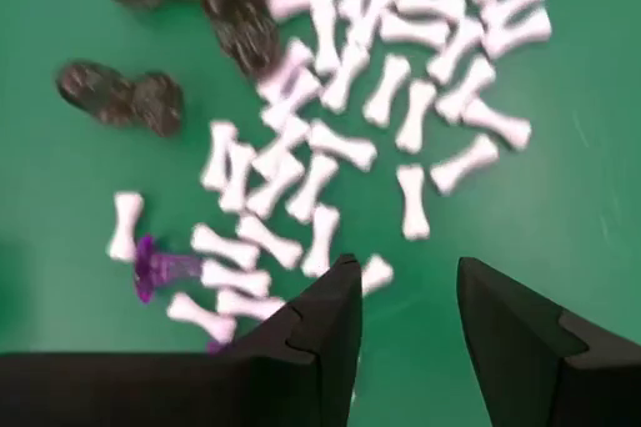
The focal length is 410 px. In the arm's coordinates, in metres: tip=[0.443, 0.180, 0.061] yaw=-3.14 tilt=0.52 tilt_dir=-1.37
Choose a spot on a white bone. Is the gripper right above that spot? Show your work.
White bone: at (374, 275)
Where the gripper would land: (412, 271)
Error right in the image ~ -0.013 m
Error up in the image ~ -0.001 m
Image right, in the arm's axes = (cos(yaw), sin(yaw)) = (cos(-3.14), sin(-3.14)) = (-1.000, -0.002)
Image up, in the arm's axes = (-sin(yaw), cos(yaw)) = (0.002, -1.000)
Move = error right * image right + error up * image up = -0.013 * (-1.000, -0.002) + (-0.001) * (0.002, -1.000) = (0.013, 0.001) m
New position = tip + move = (0.443, 0.180) + (0.013, 0.001) = (0.456, 0.181) m
Distance to move = sqrt(0.013**2 + 0.001**2) = 0.013 m
Lined up (within 0.02 m)? 0.013 < 0.02, so yes
